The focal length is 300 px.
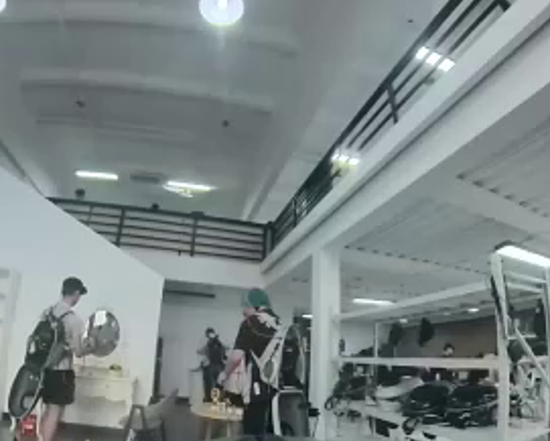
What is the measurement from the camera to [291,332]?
216.4 centimetres

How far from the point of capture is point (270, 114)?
7678 mm

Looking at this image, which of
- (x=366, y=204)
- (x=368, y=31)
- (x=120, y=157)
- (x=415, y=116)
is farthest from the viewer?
(x=120, y=157)

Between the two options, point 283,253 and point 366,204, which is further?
point 283,253

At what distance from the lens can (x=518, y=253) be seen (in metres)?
3.21

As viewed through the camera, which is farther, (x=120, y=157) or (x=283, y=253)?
(x=120, y=157)

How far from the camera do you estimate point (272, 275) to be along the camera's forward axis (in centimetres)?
599.0

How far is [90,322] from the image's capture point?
3.72 m

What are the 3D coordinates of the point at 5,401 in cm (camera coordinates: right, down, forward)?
(-382.4, 236.4, 291.8)

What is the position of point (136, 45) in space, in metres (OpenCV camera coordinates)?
(-2.738, -3.694, 5.797)

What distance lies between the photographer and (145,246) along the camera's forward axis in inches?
242.84

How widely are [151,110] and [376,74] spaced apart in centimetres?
521.2

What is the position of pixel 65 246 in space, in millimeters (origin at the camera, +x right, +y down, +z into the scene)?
(-3086, 288, 4004)

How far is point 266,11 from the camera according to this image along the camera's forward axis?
535.2 centimetres

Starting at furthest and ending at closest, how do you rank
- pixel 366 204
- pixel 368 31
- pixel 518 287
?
pixel 368 31 → pixel 366 204 → pixel 518 287

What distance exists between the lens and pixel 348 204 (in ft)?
11.08

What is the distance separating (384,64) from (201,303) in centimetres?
617.3

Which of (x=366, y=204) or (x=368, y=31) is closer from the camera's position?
(x=366, y=204)

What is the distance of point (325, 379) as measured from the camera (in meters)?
3.20

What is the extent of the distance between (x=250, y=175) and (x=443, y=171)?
7899 mm

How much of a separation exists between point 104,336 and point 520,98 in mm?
4946

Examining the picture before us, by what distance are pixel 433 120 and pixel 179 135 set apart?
7211mm

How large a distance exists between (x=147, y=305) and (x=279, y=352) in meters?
2.81
